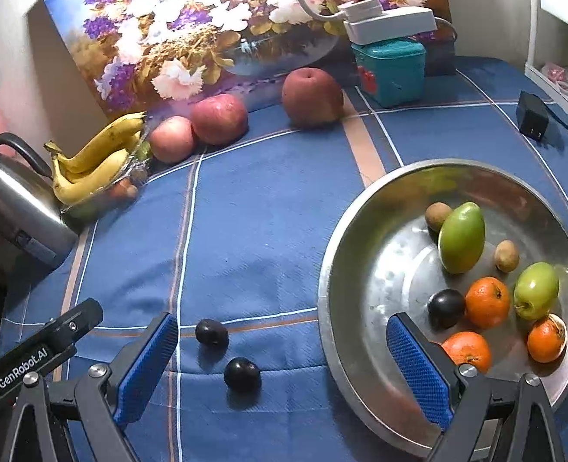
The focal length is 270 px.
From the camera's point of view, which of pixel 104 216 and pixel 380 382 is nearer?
pixel 380 382

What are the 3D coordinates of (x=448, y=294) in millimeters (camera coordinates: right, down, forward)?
(115, 43, 155)

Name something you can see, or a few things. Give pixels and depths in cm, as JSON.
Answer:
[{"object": "steel bowl", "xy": [351, 220], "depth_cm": 19.5}]

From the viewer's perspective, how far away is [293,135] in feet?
1.040

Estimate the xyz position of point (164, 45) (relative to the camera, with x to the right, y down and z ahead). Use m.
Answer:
(-0.173, -0.273, 0.289)

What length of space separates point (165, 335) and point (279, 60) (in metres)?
0.371

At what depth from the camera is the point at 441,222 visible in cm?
18.5

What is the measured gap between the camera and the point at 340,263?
0.612 feet

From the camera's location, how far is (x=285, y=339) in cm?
19.2

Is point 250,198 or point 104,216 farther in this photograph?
point 104,216

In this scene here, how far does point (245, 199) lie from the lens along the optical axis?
11.06 inches

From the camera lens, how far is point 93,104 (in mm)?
334

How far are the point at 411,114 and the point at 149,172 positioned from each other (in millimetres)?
380

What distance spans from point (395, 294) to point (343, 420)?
0.102 meters

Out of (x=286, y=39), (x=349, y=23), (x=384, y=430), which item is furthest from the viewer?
(x=286, y=39)

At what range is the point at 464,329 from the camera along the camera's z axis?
0.510 feet

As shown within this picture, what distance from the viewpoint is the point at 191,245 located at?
0.270m

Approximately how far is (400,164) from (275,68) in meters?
0.230
